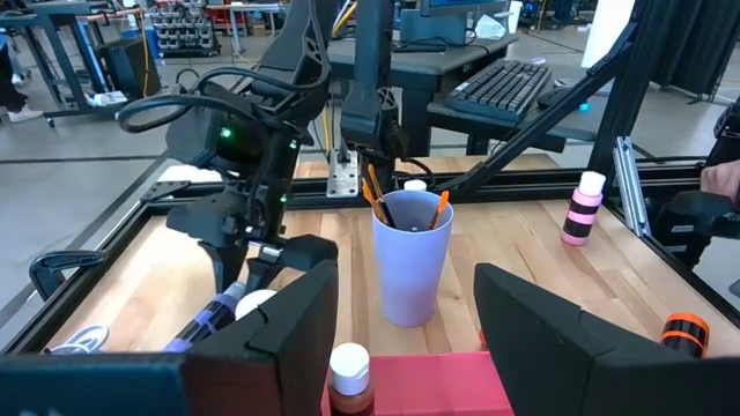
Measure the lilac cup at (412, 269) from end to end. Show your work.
Real span: about 14.3 cm
Endpoints: (412, 191), (412, 326)
Apparent span = 326 - 191 = 135 px
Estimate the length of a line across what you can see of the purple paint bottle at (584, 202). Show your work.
Real span: about 10.0 cm
Endpoints: (572, 243), (595, 172)
Apparent span = sqrt((595 - 572)^2 + (243 - 172)^2) = 75 px
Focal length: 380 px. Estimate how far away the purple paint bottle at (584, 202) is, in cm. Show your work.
Depth = focal length * real span / apparent span = 380 * 10.0 / 75 = 50.7 cm
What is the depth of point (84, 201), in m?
2.299
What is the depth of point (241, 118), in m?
0.324
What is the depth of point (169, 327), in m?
0.400
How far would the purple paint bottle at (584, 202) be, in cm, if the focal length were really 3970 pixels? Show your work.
Depth = focal length * real span / apparent span = 3970 * 10.0 / 75 = 529.3 cm
